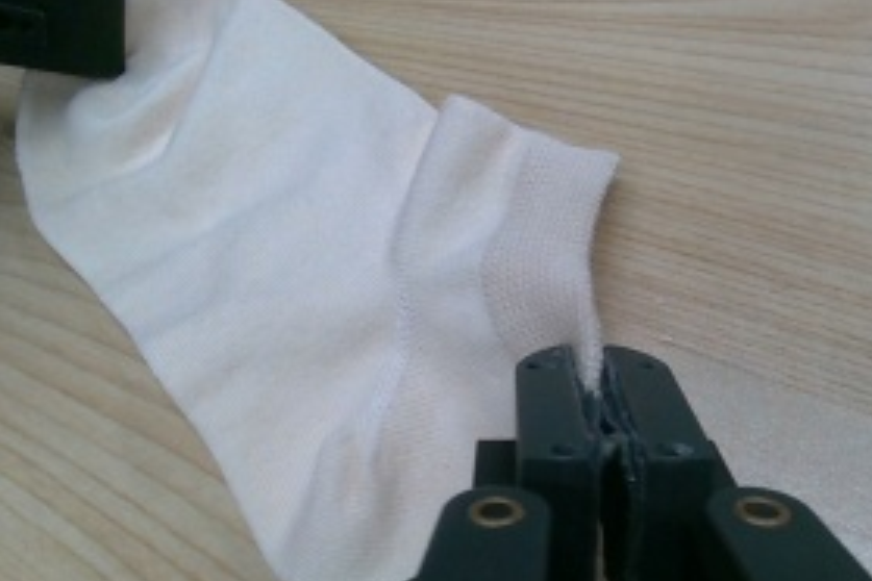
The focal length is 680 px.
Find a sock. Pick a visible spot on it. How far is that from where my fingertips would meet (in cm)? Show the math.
Where the fingertips would meet: pixel (586, 420), depth ≈ 11.2 cm
Sock: pixel (326, 235), depth ≈ 13.7 cm
Ahead = object depth - fingertip depth = 13.7 - 11.2 = 2.5 cm
Right of the fingertips ≈ -5.0 cm
Down from the fingertips ≈ -3.5 cm
Straight-line distance = √(ahead² + right² + down²) = √(2.5² + (-5.0)² + (-3.5)²) = 6.6 cm
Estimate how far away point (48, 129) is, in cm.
18.1
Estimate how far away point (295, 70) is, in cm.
16.9
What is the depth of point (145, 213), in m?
0.162
